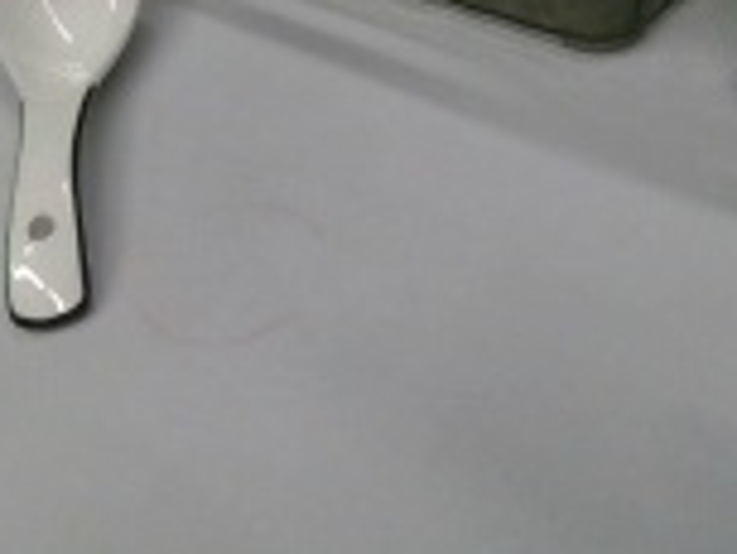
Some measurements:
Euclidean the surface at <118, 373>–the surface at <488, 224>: 3 inches
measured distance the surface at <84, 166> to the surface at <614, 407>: 5 inches
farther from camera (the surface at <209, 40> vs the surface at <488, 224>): the surface at <209, 40>
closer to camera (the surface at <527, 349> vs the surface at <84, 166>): the surface at <527, 349>
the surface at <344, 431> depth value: 7 inches
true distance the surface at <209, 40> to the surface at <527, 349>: 5 inches
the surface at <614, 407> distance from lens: 7 inches
